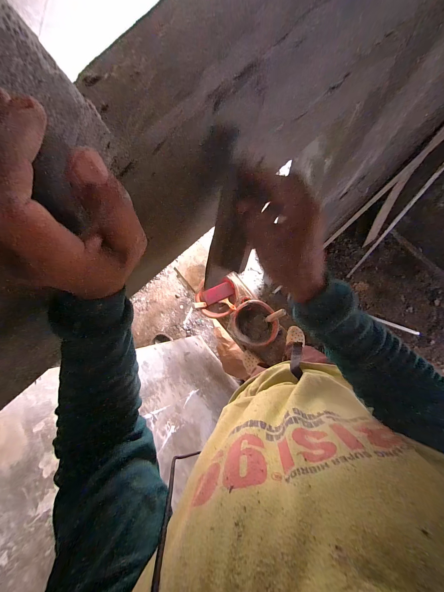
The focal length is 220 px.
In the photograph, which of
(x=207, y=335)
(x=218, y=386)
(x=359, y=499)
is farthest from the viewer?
(x=207, y=335)

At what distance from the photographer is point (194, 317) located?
2.275 m

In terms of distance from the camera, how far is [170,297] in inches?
91.07

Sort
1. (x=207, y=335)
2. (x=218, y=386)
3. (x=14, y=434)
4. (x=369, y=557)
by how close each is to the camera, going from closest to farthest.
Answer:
(x=369, y=557) < (x=14, y=434) < (x=218, y=386) < (x=207, y=335)

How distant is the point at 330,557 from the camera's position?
0.484 ft

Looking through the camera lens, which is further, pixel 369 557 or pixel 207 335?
pixel 207 335

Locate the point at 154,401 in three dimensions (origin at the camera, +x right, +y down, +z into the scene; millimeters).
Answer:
(-275, 431, 916)

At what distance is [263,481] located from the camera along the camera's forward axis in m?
0.214

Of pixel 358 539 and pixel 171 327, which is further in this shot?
pixel 171 327

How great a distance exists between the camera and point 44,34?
91.1 cm

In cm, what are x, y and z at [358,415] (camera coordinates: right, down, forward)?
(17.3, 15.2, 28.5)

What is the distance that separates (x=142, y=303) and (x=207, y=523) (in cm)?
226.4

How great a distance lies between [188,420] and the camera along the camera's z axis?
39.61 inches

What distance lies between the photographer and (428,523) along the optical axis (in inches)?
5.85

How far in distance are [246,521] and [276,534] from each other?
2.6cm

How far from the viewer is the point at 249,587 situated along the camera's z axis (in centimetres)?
14.9

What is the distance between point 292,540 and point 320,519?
0.026 meters

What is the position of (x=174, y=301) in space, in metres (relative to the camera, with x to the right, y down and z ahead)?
(-0.493, 0.056, 2.319)

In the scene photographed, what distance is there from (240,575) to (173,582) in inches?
2.25

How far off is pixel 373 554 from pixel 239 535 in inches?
3.66

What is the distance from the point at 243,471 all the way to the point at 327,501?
0.263ft

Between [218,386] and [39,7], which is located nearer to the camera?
[39,7]

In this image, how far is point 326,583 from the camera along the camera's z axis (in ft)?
0.451
